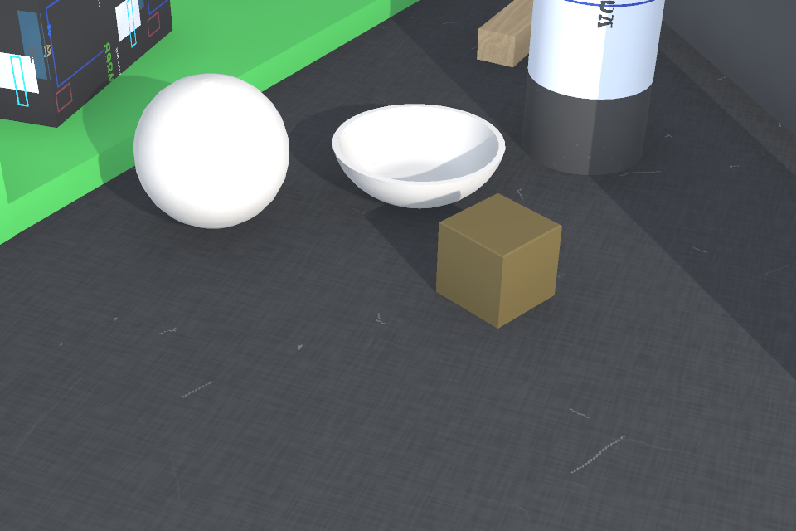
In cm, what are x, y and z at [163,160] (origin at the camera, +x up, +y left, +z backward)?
(4.3, 9.6, -48.9)

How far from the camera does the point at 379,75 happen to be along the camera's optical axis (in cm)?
66.6

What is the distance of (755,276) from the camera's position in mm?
504

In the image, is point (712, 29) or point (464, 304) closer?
point (464, 304)

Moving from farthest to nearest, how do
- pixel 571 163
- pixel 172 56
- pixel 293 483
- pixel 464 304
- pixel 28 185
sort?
pixel 172 56
pixel 571 163
pixel 28 185
pixel 464 304
pixel 293 483

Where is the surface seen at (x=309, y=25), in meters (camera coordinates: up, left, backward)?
(0.137, 0.050, -0.683)

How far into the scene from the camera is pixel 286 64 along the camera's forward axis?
65.7 centimetres

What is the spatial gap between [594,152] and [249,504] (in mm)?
264

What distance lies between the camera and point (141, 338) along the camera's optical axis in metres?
0.461

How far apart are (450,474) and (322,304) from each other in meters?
0.108

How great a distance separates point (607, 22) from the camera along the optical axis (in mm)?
532

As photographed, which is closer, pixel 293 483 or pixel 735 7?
pixel 293 483

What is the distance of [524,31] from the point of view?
67.8 centimetres

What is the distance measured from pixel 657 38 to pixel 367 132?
142 millimetres

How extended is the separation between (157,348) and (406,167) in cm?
16.8

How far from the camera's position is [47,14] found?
54.6 cm

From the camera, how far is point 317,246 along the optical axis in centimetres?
51.8
